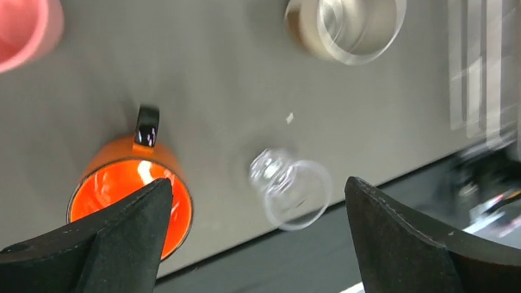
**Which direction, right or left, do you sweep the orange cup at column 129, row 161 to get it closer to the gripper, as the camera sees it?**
right

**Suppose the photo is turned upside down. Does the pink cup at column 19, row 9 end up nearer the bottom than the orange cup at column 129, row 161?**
yes

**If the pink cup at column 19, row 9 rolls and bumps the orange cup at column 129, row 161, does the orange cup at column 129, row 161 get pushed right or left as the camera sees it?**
right

